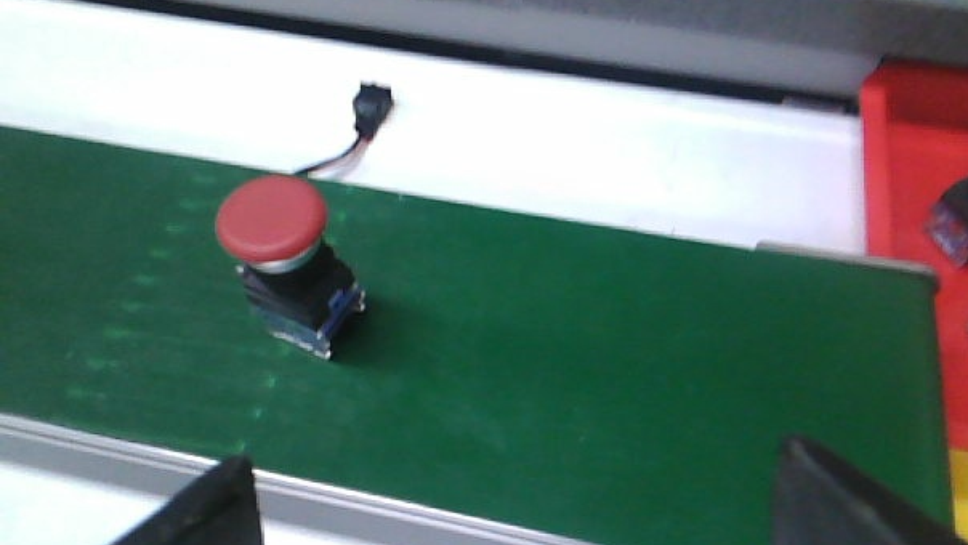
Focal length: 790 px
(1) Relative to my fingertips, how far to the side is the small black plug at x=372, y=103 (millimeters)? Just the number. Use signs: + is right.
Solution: -91
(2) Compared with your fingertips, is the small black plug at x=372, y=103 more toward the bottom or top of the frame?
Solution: top
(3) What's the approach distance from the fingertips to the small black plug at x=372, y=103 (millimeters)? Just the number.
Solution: 409
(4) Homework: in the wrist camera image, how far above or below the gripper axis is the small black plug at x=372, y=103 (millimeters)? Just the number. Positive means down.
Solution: -8
